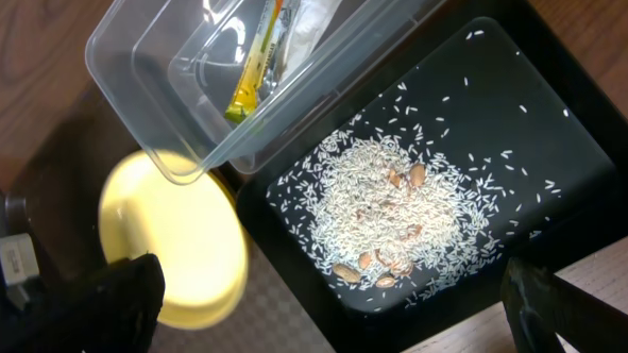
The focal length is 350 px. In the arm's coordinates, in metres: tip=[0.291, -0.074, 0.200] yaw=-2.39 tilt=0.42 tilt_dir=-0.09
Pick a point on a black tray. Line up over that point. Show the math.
Black tray: pixel (611, 175)
Spot straight below the gripper: (399, 174)
Error right in the picture ≈ 0.153 m
Error up in the picture ≈ 0.007 m
Picture right, in the arm's axes = (cos(yaw), sin(yaw)) = (cos(-2.39), sin(-2.39)) = (-0.731, -0.683)
Picture up, in the arm's axes = (-sin(yaw), cos(yaw)) = (0.683, -0.731)
Move = error right · picture right + error up · picture up = 0.153 · (-0.731, -0.683) + 0.007 · (0.683, -0.731) = (-0.107, -0.110) m
Goal = tip + move = (0.291, -0.074) + (-0.107, -0.110) = (0.184, -0.184) m
Distance to move = √((-0.107)² + (-0.110)²) = 0.153 m
Lined up before the move (within 0.02 m)? 0.153 ≥ 0.02, so no
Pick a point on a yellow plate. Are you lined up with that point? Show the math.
Yellow plate: pixel (165, 219)
Spot straight below the gripper: (399, 174)
Error right in the picture ≈ -0.245 m
Error up in the picture ≈ -0.061 m
Picture right, in the arm's axes = (cos(yaw), sin(yaw)) = (cos(-2.39), sin(-2.39)) = (-0.731, -0.683)
Picture up, in the arm's axes = (-sin(yaw), cos(yaw)) = (0.683, -0.731)
Move = error right · picture right + error up · picture up = -0.245 · (-0.731, -0.683) + (-0.061) · (0.683, -0.731) = (0.137, 0.212) m
Goal = tip + move = (0.291, -0.074) + (0.137, 0.212) = (0.428, 0.138) m
Distance to move = √(0.137² + 0.212²) = 0.252 m
Lined up (within 0.02 m)? 0.252 ≥ 0.02, so no
